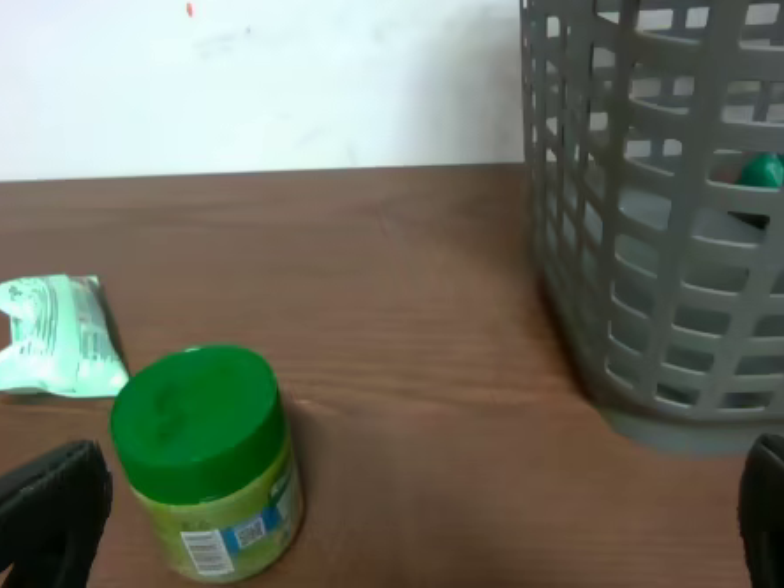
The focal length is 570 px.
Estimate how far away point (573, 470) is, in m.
0.292
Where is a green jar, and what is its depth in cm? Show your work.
Position in the image: (196, 423)
Opposite edges: (133, 489), (290, 442)
Size in the image = sqrt((290 - 133)^2 + (489 - 442)^2) = 164 px
Actual size: about 6.1 cm
Distance = focal length * actual size / size in the image = 570 * 6.1 / 164 = 21.2 cm
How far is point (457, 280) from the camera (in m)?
0.440
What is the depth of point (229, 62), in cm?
57.6
